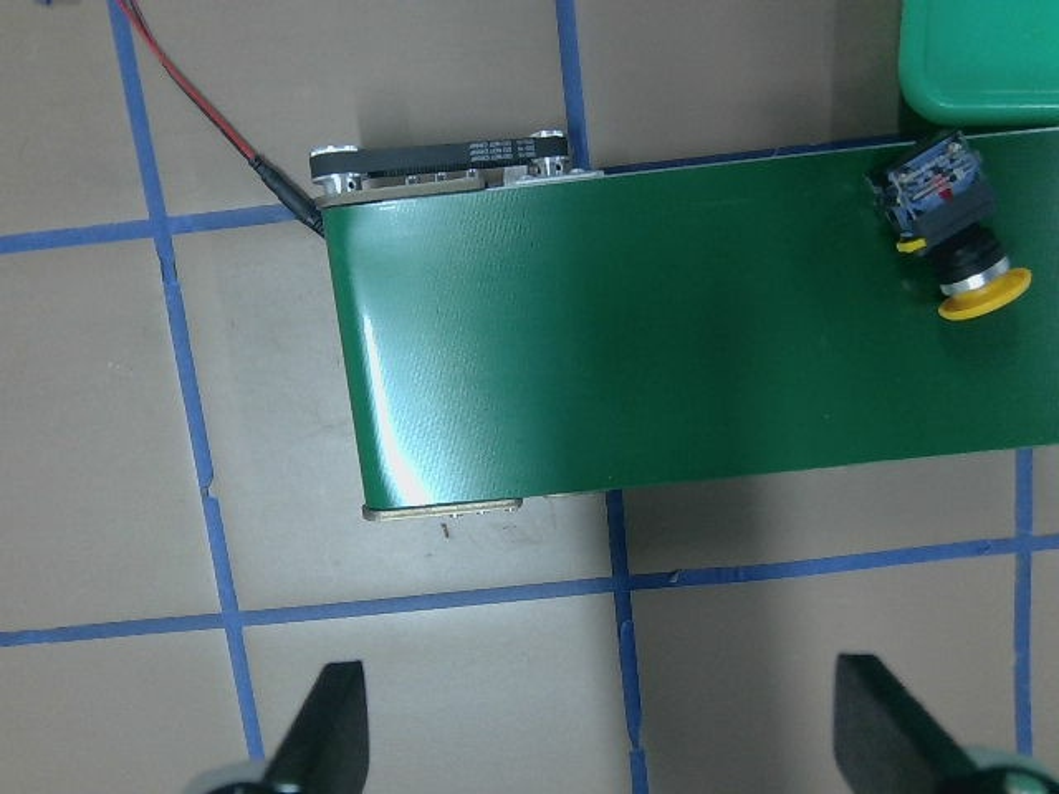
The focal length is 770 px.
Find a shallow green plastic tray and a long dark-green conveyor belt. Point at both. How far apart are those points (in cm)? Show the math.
Shallow green plastic tray: pixel (980, 58), depth ≈ 40.5 cm
Long dark-green conveyor belt: pixel (707, 321), depth ≈ 36.4 cm
Gap across the image ≈ 21.1 cm
Depth gap = 40.5 - 36.4 = 4.1 cm
Straight-line distance = sqrt(gap across the image^2 + depth gap^2) = sqrt(21.1^2 + 4.1^2) = 21.5 cm
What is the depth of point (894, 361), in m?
0.37
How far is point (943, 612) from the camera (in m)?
0.46
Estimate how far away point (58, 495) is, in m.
0.46
